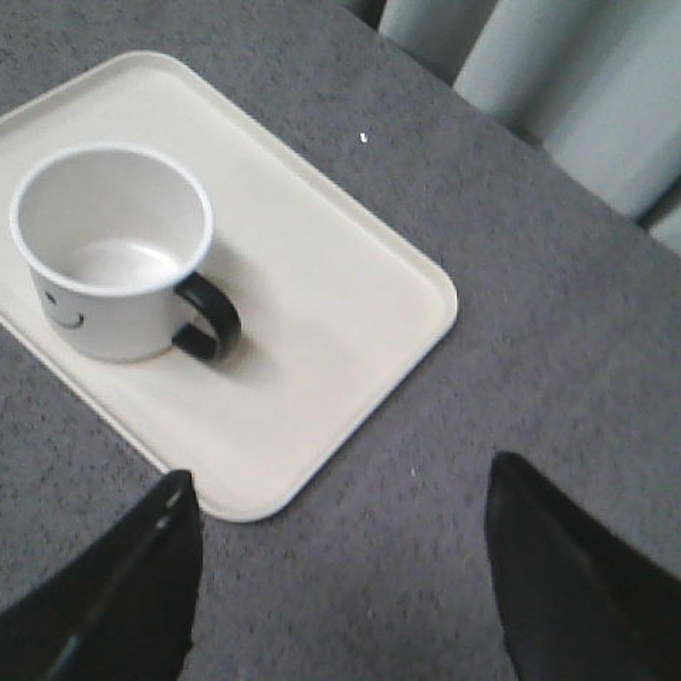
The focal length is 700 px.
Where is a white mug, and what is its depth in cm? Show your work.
Pixel: (109, 219)
Opposite edges: (93, 145), (145, 356)
Span in the image = √((145 - 93)² + (356 - 145)²) = 217 px
Real span ≈ 11.6 cm
Depth = focal length × real span / span in the image = 700 × 11.6 / 217 = 37.4 cm
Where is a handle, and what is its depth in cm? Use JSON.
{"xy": [207, 346], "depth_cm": 39.1}
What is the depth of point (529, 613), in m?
0.095
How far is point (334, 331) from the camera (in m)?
0.438
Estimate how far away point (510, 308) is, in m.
0.478
